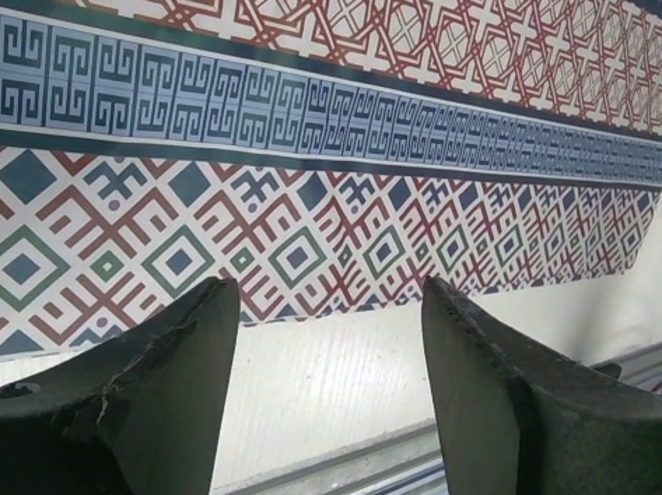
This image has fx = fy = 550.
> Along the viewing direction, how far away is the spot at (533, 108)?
34.8 cm.
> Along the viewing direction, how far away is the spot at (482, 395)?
8.8 cm.
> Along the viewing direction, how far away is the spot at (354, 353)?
33.7 cm.
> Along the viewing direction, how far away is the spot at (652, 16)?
39.4 cm.
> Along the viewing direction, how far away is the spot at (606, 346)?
58.4 cm.
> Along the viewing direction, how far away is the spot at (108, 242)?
21.7 cm.
